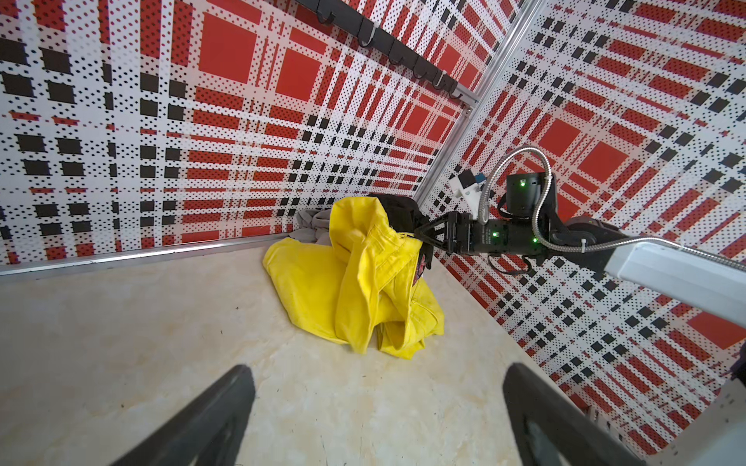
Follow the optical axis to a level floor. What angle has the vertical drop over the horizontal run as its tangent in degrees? 31°
